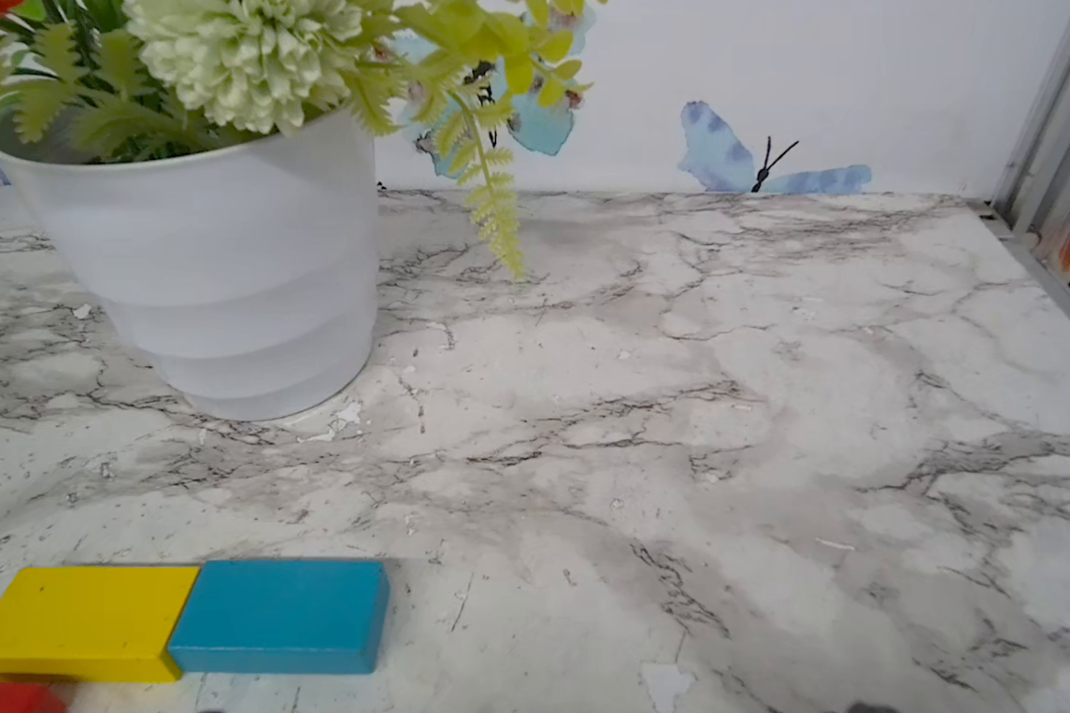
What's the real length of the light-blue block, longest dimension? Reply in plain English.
It's 63 millimeters long.
